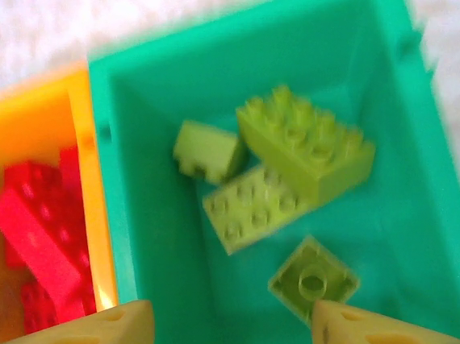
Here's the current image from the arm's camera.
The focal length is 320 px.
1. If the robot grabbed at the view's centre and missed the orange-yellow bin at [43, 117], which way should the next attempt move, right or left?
left
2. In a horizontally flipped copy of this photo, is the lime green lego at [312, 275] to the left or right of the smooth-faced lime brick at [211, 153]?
left
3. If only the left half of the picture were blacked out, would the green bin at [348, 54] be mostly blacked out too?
no
